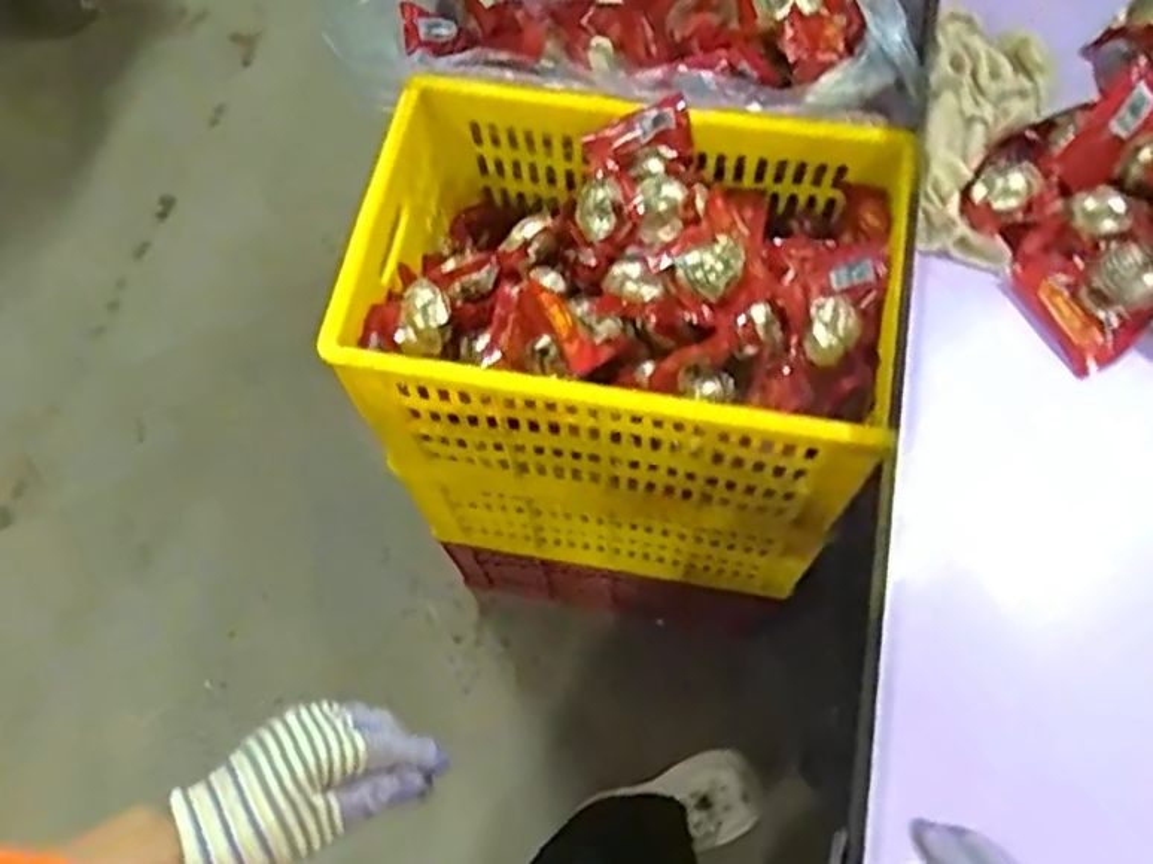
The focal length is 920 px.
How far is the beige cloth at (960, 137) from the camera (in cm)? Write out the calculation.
Opposite edges: (1004, 31), (950, 258)
Actual size: about 18.7 cm
Apparent size = sqrt((1004 - 950)^2 + (258 - 31)^2) = 233 px
Depth = focal length * actual size / apparent size = 920 * 18.7 / 233 = 73.8 cm
